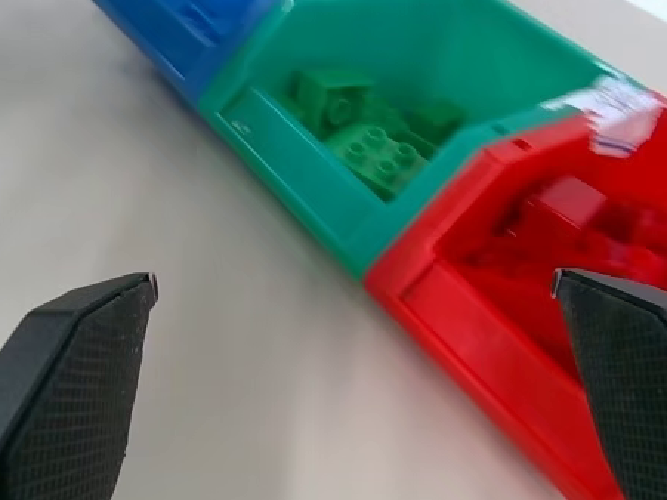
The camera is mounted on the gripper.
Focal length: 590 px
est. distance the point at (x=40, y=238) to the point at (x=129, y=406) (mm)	176
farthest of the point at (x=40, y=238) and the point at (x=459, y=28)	point at (x=459, y=28)
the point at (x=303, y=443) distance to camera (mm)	195
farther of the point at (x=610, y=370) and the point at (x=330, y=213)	point at (x=330, y=213)
